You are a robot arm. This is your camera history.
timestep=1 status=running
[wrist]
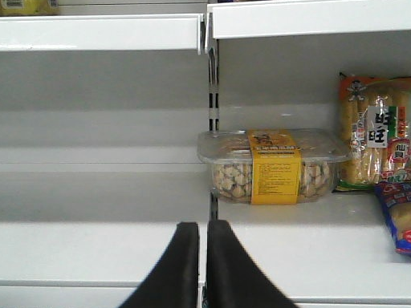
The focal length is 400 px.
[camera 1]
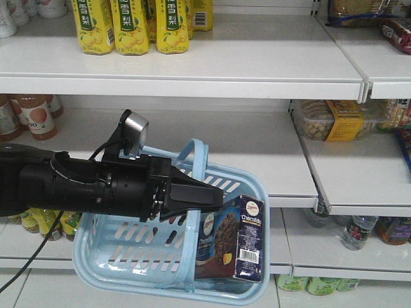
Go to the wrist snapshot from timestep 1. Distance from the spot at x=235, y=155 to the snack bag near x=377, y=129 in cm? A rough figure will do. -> 25 cm.
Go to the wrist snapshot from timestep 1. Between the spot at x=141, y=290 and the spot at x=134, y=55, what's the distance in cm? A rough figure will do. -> 69 cm.
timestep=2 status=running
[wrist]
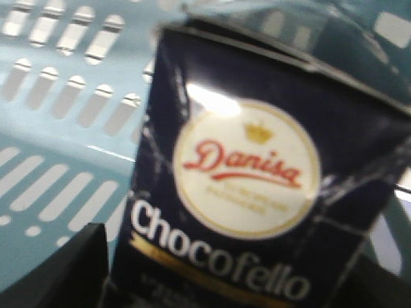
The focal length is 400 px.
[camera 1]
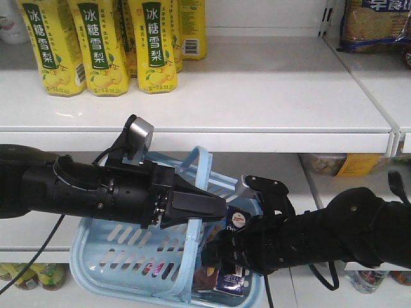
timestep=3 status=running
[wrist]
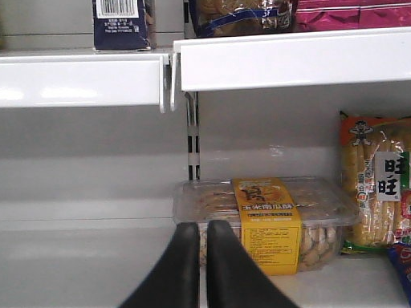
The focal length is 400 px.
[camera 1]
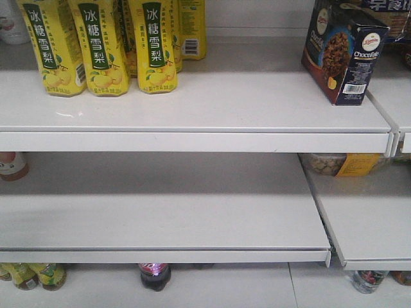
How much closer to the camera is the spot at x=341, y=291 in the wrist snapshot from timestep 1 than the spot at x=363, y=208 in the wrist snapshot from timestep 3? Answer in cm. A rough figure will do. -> 11 cm.
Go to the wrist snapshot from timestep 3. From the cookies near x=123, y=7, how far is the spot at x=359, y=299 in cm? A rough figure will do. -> 41 cm.
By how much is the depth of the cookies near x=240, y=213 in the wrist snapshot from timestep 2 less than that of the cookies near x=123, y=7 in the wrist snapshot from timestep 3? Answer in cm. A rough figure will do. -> 23 cm.
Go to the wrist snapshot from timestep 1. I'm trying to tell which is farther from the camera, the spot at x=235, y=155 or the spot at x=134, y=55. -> The spot at x=134, y=55.
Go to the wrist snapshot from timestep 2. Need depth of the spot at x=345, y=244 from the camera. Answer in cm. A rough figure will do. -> 8 cm.
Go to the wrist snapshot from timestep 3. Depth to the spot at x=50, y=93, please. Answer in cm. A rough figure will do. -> 25 cm.
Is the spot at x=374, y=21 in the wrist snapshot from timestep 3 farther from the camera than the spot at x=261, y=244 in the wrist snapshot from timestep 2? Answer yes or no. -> Yes.
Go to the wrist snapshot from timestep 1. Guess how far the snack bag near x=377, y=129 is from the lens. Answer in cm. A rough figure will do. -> 67 cm.
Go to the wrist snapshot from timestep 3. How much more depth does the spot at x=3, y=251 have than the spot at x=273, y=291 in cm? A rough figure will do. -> 54 cm.
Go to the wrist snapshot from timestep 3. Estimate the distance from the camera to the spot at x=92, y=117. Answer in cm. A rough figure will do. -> 63 cm.
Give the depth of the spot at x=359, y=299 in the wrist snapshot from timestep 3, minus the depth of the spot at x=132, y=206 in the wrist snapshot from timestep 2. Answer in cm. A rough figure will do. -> 40 cm.
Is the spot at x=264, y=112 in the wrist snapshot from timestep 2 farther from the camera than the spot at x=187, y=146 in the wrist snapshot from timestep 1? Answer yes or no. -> No.
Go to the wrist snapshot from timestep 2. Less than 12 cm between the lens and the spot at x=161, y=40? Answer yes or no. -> Yes.
